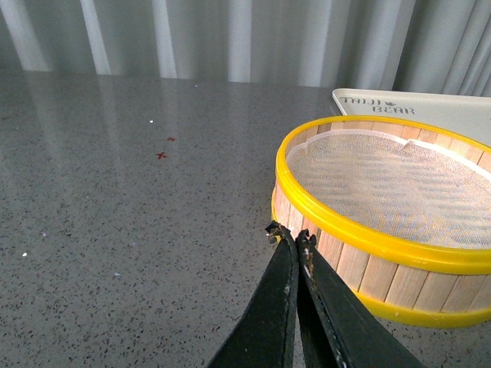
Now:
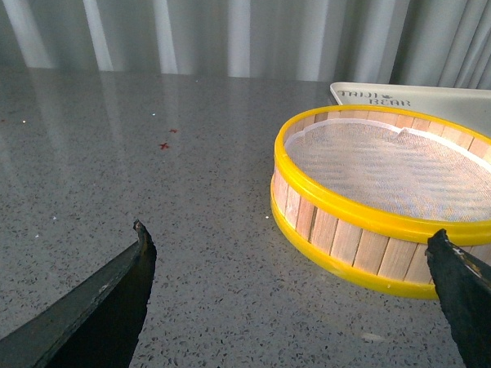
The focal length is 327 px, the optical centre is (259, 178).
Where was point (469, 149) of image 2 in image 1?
[478, 163]
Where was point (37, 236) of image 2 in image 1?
[24, 254]
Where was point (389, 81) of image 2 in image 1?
[392, 86]
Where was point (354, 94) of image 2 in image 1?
[356, 101]
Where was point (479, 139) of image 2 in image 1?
[489, 154]
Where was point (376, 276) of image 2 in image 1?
[383, 303]
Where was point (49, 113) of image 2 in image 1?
[44, 119]
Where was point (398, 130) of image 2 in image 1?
[403, 142]
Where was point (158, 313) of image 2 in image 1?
[150, 343]
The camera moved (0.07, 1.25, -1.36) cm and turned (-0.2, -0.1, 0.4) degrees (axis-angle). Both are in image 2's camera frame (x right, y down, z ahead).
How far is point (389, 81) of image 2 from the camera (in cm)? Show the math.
In image 1: (392, 86)
Lens distortion: small
With the camera's turn undone = (392, 86) rotated by (0.2, 0.1, -0.4) degrees = (392, 84)
Parallax in x = 392 − 389 = 3 px, too small to triangulate
Depth by eye ≈ 70.4 cm
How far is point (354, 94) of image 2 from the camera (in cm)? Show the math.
In image 1: (356, 101)
Lens distortion: small
With the camera's turn undone = (356, 101) rotated by (0.2, 0.1, -0.4) degrees = (356, 99)
Parallax in y = 99 − 94 = 5 px, too small to triangulate
Depth by eye ≈ 64.9 cm
